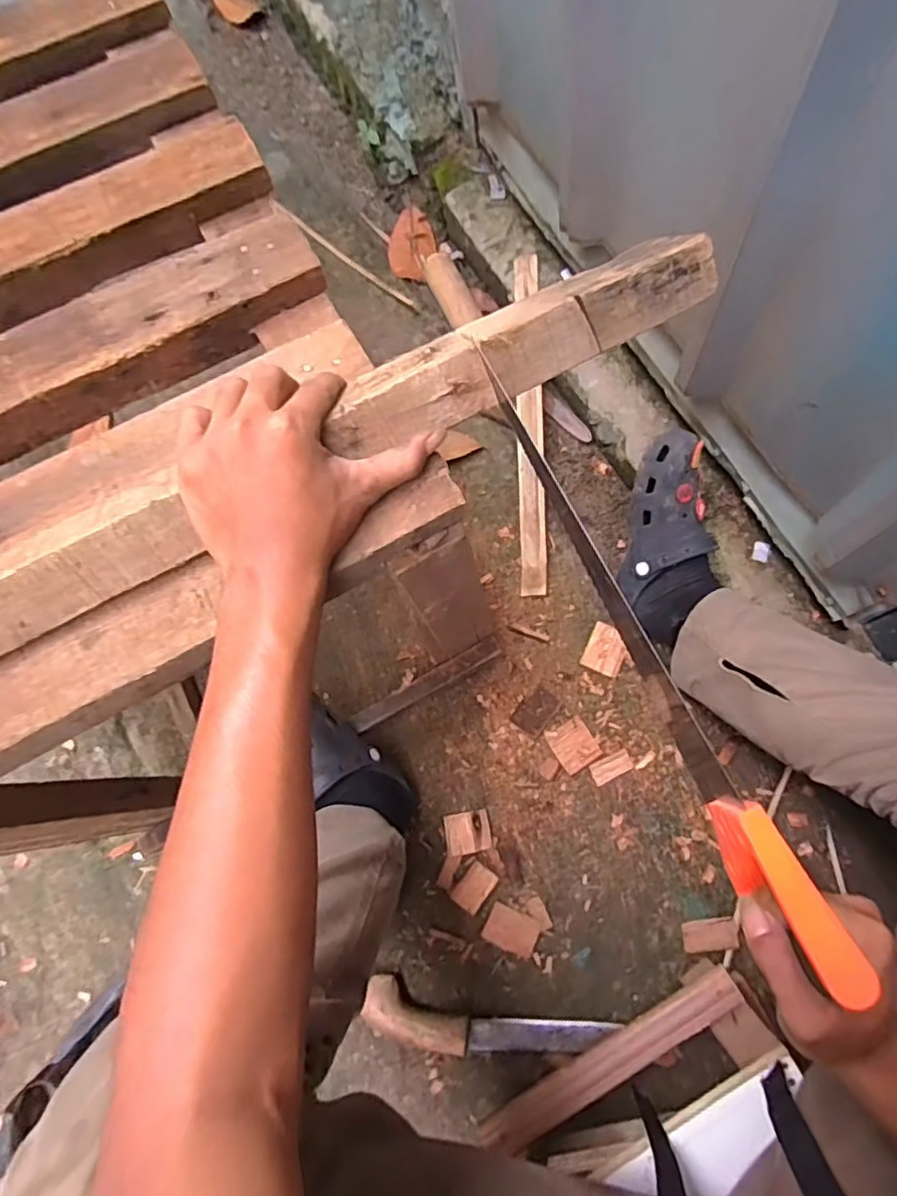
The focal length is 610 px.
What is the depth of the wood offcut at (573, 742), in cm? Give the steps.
Edges: (559, 726), (586, 768)
Real size ≈ 6.4 cm
Size in the image = sqrt((586 - 559)^2 + (768 - 726)^2) = 50 px
Depth = focal length * real size / size in the image = 610 * 6.4 / 50 = 78.1 cm
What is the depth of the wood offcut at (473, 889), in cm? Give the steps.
Edges: (489, 868), (459, 907)
Real size ≈ 5.9 cm
Size in the image = sqrt((489 - 459)^2 + (907 - 868)^2) = 49 px
Depth = focal length * real size / size in the image = 610 * 5.9 / 49 = 73.4 cm
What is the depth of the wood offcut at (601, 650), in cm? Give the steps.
Edges: (613, 626), (594, 672)
Real size ≈ 6.5 cm
Size in the image = sqrt((613 - 594)^2 + (672 - 626)^2) = 50 px
Depth = focal length * real size / size in the image = 610 * 6.5 / 50 = 79.3 cm
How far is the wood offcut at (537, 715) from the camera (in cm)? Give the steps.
Edges: (550, 691), (521, 730)
Real size ≈ 6.3 cm
Size in the image = sqrt((550 - 521)^2 + (730 - 691)^2) = 49 px
Depth = focal length * real size / size in the image = 610 * 6.3 / 49 = 78.4 cm
